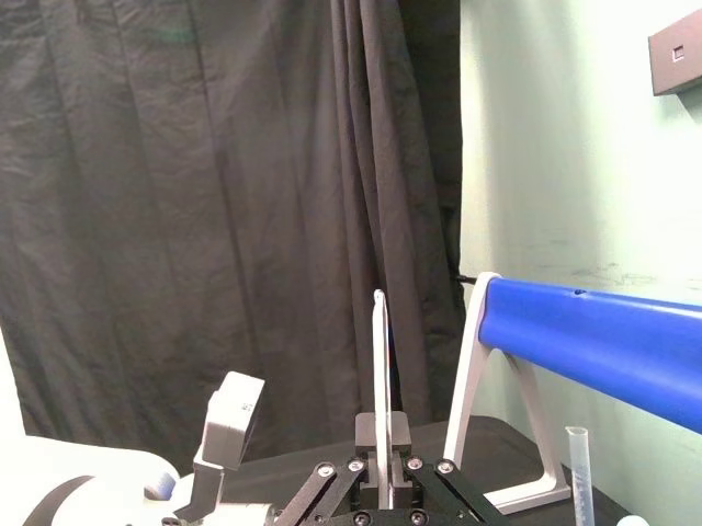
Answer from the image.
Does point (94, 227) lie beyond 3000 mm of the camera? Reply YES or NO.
NO
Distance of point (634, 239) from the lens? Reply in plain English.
I'd say 735 mm.
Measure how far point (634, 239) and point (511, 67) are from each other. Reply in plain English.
I'd say 510 mm.
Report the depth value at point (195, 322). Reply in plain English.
Looks like 1147 mm.
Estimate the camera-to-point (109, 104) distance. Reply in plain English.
Maybe 1114 mm.
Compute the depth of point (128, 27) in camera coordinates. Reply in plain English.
1103 mm.
